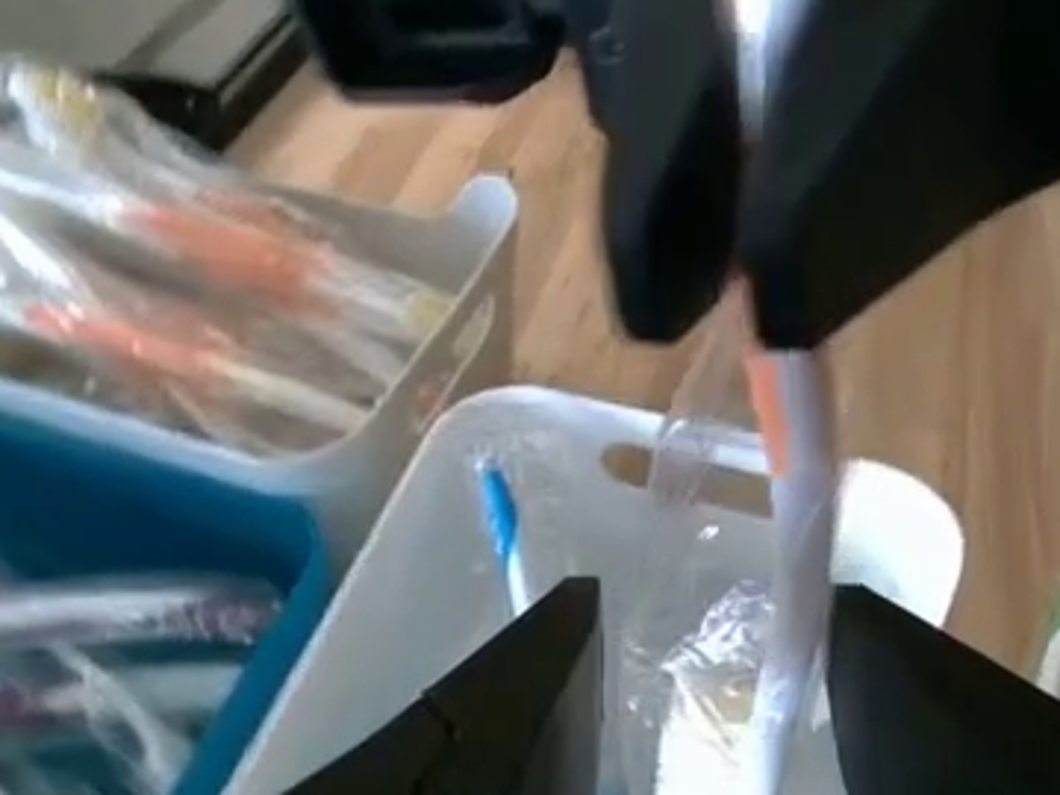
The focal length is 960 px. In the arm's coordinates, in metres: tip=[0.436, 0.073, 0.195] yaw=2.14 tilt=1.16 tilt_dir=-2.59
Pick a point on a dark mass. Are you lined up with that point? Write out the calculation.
Dark mass: at (920, 116)
Going straight down, the gripper lands at: (718, 641)
Offset right in the image ≈ 0.011 m
Offset up in the image ≈ 0.004 m
Image right, in the arm's axes = (cos(yaw), sin(yaw)) = (cos(2.14), sin(2.14)) = (-0.539, 0.842)
Image up, in the arm's axes = (-sin(yaw), cos(yaw)) = (-0.842, -0.539)
Move = offset right · image right + offset up · image up = 0.011 · (-0.539, 0.842) + 0.004 · (-0.842, -0.539) = (-0.009, 0.007) m
New position = tip + move = (0.436, 0.073) + (-0.009, 0.007) = (0.427, 0.080) m
Length of the move = √((-0.009)² + 0.007²) = 0.011 m
Lined up (within 0.02 m)? 0.011 < 0.02, so yes
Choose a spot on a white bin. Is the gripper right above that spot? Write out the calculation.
White bin: at (920, 528)
Going straight down, the gripper lands at: (718, 641)
Offset right in the image ≈ 0.065 m
Offset up in the image ≈ 0.097 m
Image right, in the arm's axes = (cos(yaw), sin(yaw)) = (cos(2.14), sin(2.14)) = (-0.539, 0.842)
Image up, in the arm's axes = (-sin(yaw), cos(yaw)) = (-0.842, -0.539)
Move = offset right · image right + offset up · image up = 0.065 · (-0.539, 0.842) + 0.097 · (-0.842, -0.539) = (-0.117, 0.002) m
New position = tip + move = (0.436, 0.073) + (-0.117, 0.002) = (0.319, 0.075) m
Length of the move = √((-0.117)² + 0.002²) = 0.117 m
Lined up (within 0.02 m)? 0.117 ≥ 0.02, so no
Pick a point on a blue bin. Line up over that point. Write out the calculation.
Blue bin: at (33, 528)
Going straight down, the gripper lands at: (718, 641)
Offset right in the image ≈ -0.190 m
Offset up in the image ≈ 0.131 m
Image right, in the arm's axes = (cos(yaw), sin(yaw)) = (cos(2.14), sin(2.14)) = (-0.539, 0.842)
Image up, in the arm's axes = (-sin(yaw), cos(yaw)) = (-0.842, -0.539)
Move = offset right · image right + offset up · image up = -0.190 · (-0.539, 0.842) + 0.131 · (-0.842, -0.539) = (-0.008, -0.231) m
New position = tip + move = (0.436, 0.073) + (-0.008, -0.231) = (0.428, -0.158) m
Length of the move = √((-0.008)² + (-0.231)²) = 0.231 m
Already lined up (within 0.02 m)? 0.231 ≥ 0.02, so no
